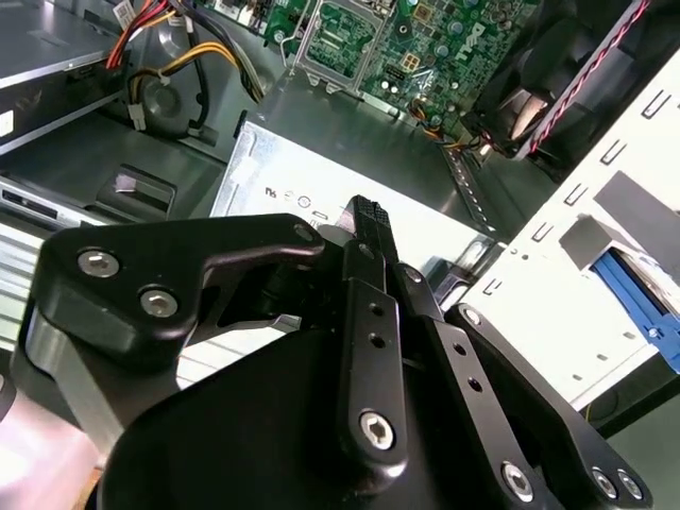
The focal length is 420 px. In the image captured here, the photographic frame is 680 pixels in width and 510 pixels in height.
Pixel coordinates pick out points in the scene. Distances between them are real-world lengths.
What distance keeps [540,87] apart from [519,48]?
2.23 inches

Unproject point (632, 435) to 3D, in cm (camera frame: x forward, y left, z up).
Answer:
(174.9, -123.8, -76.6)

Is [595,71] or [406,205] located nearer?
[595,71]

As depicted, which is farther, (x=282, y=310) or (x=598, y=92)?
(x=598, y=92)

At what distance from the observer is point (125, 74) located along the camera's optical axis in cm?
31.5

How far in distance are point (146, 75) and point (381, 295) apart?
0.304 meters

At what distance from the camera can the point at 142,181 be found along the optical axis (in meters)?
0.214

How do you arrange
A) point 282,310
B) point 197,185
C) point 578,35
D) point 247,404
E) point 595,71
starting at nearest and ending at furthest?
point 247,404, point 282,310, point 595,71, point 578,35, point 197,185

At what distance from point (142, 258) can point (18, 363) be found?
32 millimetres

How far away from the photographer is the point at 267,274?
107mm

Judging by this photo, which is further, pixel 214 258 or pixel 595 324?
pixel 595 324

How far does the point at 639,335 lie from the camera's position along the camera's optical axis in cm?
46.3

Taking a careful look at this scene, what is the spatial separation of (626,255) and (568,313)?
4.65 inches

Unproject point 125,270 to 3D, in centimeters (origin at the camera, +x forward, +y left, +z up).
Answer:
(7.4, 3.8, -0.3)

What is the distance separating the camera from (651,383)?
5.368 feet

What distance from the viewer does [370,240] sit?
13.9 cm

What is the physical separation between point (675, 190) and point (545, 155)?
26.0cm

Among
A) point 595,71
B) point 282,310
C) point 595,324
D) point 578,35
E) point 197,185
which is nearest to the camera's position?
point 282,310

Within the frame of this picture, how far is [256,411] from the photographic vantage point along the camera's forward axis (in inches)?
2.64

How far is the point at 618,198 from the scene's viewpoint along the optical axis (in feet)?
1.111

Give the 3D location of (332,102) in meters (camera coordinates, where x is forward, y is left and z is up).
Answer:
(0.280, 0.004, 0.100)

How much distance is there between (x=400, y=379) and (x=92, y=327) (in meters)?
0.053

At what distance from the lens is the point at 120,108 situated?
32.9 cm
